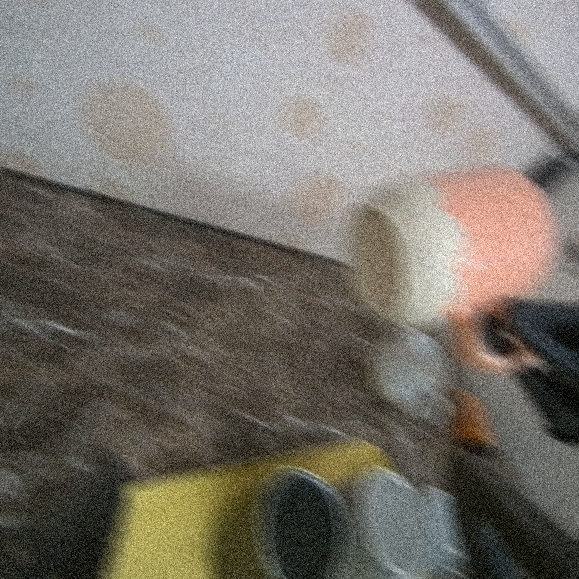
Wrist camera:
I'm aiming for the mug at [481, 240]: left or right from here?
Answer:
Relative to my fingers, the mug at [481, 240] is on my right.
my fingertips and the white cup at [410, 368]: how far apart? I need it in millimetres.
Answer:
Distance from the fingertips to the white cup at [410, 368]: 432 millimeters.
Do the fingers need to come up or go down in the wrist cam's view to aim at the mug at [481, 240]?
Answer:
Judging by the wrist camera, the tool tip reaches alignment with the mug at [481, 240] by moving up.
